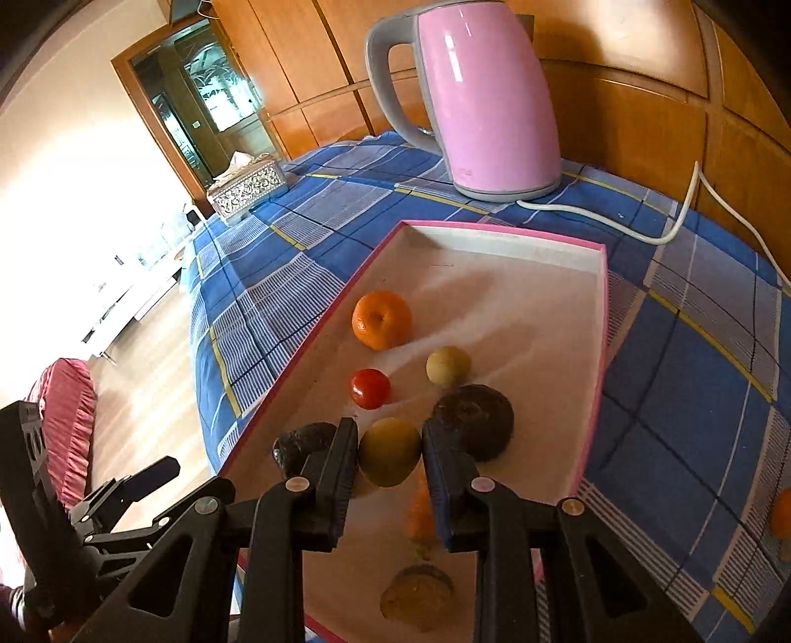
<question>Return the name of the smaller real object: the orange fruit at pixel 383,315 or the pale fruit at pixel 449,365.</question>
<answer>the pale fruit</answer>
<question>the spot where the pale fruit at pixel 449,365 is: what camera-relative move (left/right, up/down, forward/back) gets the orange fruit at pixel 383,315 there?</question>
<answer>3.8 cm right, then 3.1 cm down, then 2.6 cm back</answer>
